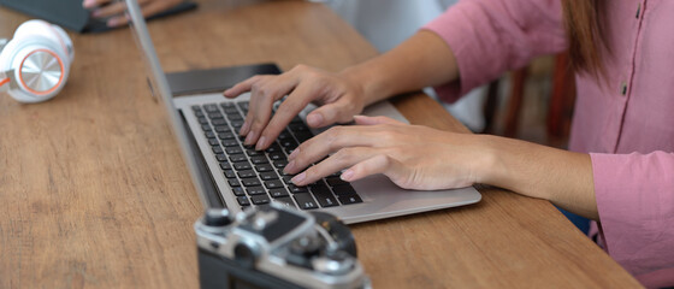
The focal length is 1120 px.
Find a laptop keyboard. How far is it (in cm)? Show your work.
Position in the image: (266, 163)
Opposite edges: (191, 107), (358, 202)
Size in pixels = √((358 − 191)² + (202 − 107)²) = 192 px
Real size ≈ 18.5 cm
Distance = focal length × real size / size in pixels = 1120 × 18.5 / 192 = 107.9 cm
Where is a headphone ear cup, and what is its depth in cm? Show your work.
Position in the image: (47, 35)
Opposite edges: (19, 25), (74, 49)
Size in pixels = √((74 − 19)² + (49 − 25)²) = 60 px
Real size ≈ 6.5 cm
Distance = focal length × real size / size in pixels = 1120 × 6.5 / 60 = 121.3 cm
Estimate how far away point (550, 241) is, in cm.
98.3
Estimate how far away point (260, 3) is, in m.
1.637
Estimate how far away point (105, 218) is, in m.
1.015
